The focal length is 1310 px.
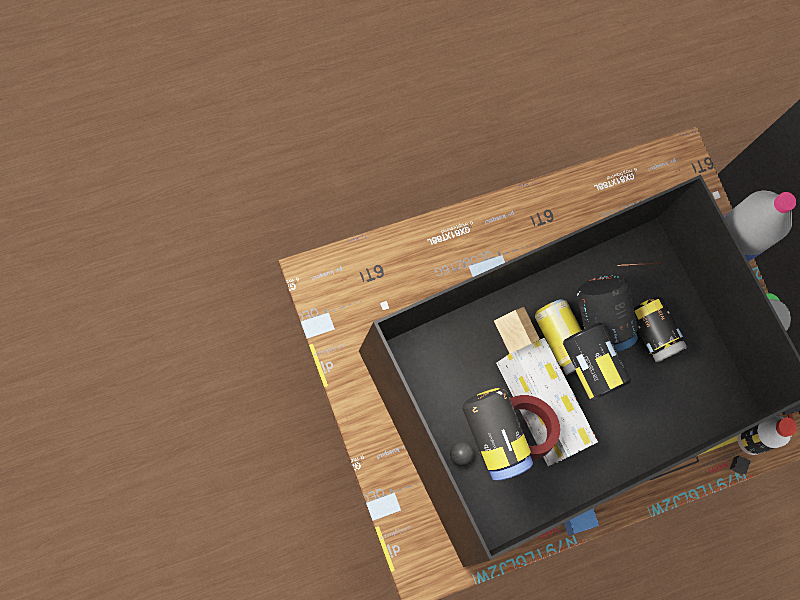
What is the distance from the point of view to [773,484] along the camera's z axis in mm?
3257

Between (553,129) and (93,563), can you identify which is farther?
(553,129)

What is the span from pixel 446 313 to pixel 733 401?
52.7 centimetres

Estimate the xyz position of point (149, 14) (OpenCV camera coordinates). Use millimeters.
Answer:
(-636, -724, 3335)

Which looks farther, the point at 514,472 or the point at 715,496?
the point at 715,496

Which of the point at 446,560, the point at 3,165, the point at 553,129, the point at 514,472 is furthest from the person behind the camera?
the point at 553,129

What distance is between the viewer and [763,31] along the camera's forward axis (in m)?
3.564

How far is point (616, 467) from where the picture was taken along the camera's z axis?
223.8 centimetres

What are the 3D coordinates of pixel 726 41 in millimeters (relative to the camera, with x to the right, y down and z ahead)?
(880, -696, 3541)

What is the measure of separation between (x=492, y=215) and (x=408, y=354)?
0.297 m

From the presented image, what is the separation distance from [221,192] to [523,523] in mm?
1391

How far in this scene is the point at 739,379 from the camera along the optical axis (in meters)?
2.307

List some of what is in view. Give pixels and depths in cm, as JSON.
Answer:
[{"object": "jar", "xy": [498, 434], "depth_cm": 201.1}]

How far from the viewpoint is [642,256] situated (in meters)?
2.339

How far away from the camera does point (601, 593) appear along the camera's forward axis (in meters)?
3.134

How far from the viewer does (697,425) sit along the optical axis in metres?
2.276

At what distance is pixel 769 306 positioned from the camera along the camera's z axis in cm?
211.4

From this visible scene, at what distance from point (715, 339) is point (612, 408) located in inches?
9.09
